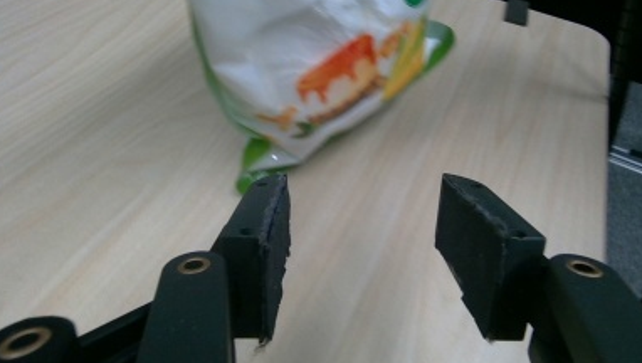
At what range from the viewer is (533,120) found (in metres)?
0.246

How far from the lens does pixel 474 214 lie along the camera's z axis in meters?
0.083

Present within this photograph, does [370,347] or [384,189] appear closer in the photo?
[370,347]

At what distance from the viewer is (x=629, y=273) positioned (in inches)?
34.64

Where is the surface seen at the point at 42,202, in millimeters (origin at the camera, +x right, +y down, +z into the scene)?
(-139, 11, 186)

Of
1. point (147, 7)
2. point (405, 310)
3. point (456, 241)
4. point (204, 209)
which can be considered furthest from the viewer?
point (147, 7)

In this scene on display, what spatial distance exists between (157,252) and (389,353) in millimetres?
114

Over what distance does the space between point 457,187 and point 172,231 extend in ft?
0.462

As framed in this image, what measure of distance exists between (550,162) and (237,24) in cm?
20.0

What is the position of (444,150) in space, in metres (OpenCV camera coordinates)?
(0.077, -0.019, 0.224)

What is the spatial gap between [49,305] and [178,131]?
0.107 m

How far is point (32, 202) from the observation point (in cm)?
18.6

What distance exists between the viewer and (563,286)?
6.2cm

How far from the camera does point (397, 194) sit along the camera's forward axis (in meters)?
0.202

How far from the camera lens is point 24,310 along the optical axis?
15.5 cm

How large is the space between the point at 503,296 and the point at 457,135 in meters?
0.176

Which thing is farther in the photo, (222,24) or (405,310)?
(405,310)

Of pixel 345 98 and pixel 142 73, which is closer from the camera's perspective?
pixel 345 98

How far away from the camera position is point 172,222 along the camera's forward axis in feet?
0.601

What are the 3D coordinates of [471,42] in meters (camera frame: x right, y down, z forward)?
(0.125, -0.115, 0.298)

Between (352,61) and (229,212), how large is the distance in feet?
0.316

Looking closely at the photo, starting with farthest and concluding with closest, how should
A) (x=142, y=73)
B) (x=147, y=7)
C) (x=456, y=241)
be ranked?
(x=147, y=7) > (x=142, y=73) > (x=456, y=241)

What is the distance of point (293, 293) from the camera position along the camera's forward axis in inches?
6.52
